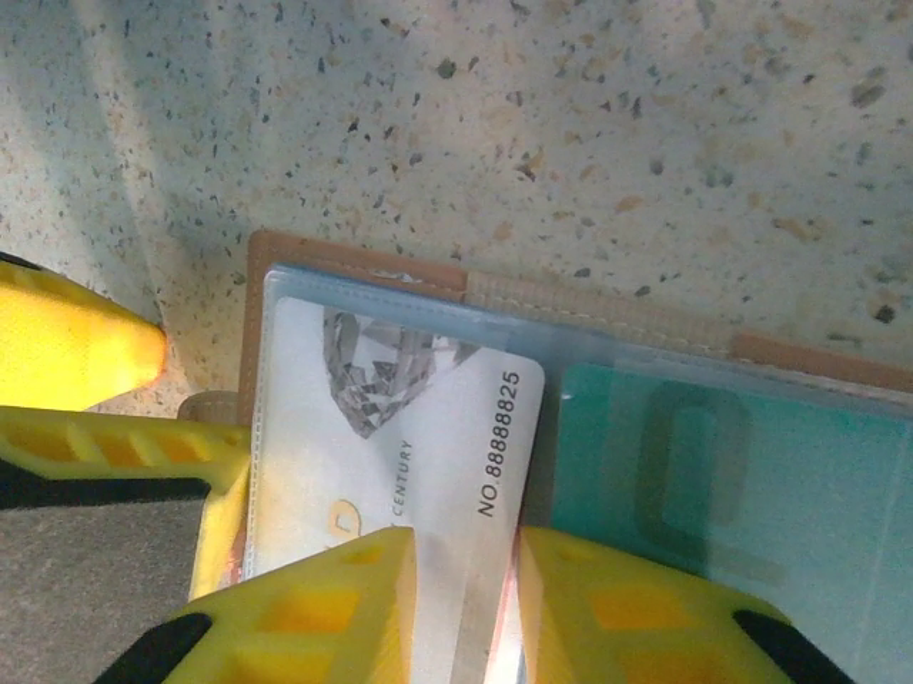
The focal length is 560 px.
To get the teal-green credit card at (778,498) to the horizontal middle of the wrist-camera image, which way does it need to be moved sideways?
left
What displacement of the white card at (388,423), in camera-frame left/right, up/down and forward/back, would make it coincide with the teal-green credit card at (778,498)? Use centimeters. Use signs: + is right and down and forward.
(5.5, 0.6, -2.6)
